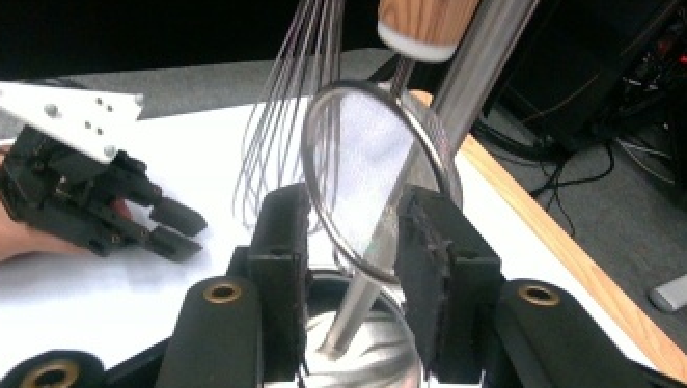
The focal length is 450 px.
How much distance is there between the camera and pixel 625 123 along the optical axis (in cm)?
175.3

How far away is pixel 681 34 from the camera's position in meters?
1.660

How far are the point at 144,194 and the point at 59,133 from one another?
9.9 centimetres

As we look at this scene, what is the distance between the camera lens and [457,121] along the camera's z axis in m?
0.171

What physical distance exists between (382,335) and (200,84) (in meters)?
1.232

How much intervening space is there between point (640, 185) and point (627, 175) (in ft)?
0.179

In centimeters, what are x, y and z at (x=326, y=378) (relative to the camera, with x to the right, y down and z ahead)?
(-1.2, 13.1, 31.7)

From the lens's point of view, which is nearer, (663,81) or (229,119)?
(229,119)

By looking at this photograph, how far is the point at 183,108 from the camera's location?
1.297 m

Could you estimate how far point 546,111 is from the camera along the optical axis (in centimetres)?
156.7

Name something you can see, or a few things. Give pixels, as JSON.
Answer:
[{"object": "ring", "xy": [378, 175]}]

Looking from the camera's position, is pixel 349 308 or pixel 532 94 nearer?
pixel 349 308

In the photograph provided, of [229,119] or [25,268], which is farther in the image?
[229,119]

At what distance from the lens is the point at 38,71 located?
112.4 centimetres

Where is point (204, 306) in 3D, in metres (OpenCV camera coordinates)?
(-0.021, 0.017, 0.065)

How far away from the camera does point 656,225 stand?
5.068 ft

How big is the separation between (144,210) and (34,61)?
39.83 inches

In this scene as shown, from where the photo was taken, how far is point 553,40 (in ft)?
4.879
